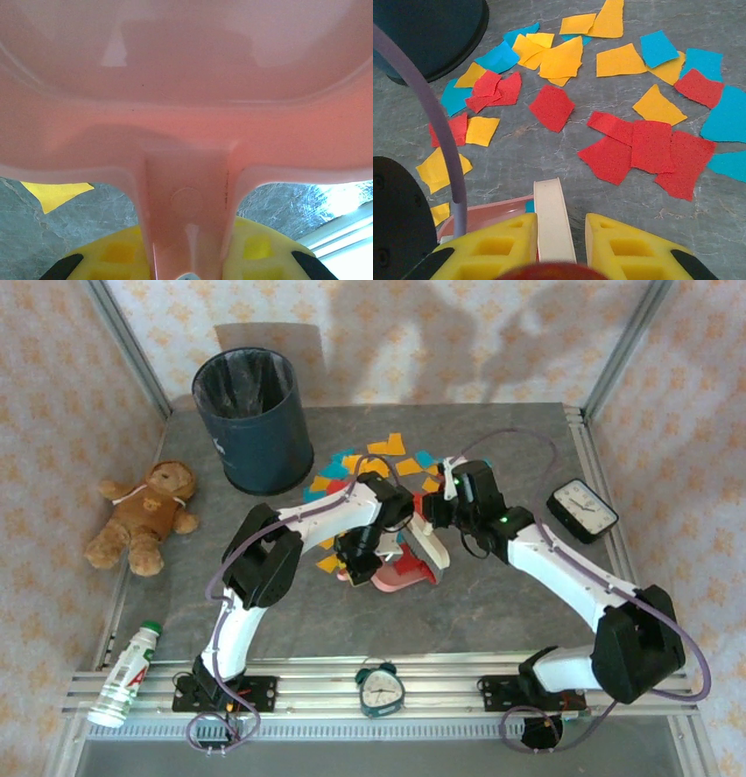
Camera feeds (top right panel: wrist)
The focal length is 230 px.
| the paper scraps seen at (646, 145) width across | 40 millimetres. |
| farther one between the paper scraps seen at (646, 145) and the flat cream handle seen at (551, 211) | The paper scraps. |
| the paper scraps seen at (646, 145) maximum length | 59 millimetres. |
